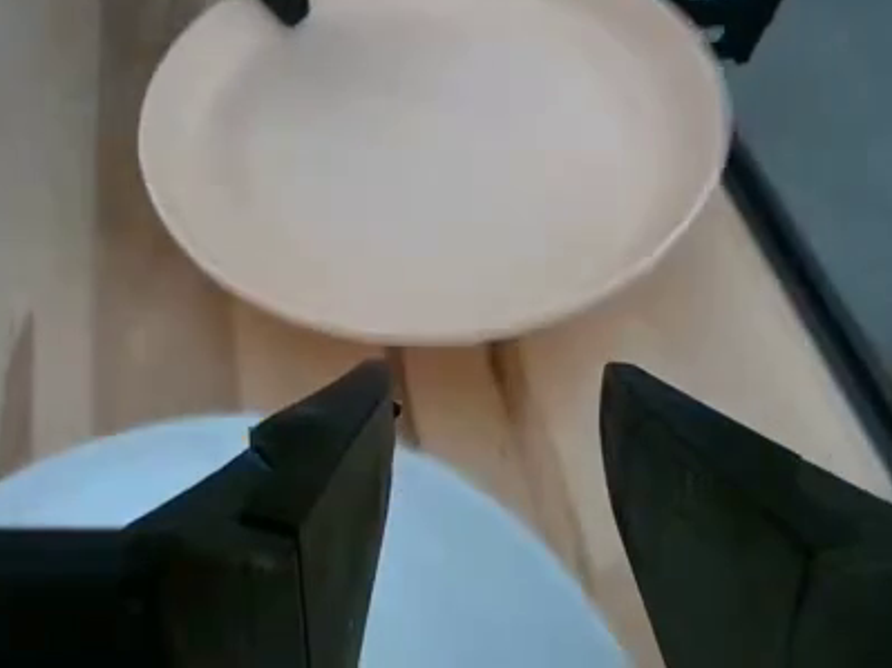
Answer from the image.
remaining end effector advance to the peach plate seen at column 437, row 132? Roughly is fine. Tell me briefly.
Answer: About 19 centimetres.
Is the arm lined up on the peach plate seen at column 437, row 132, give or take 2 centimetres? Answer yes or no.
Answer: Yes.
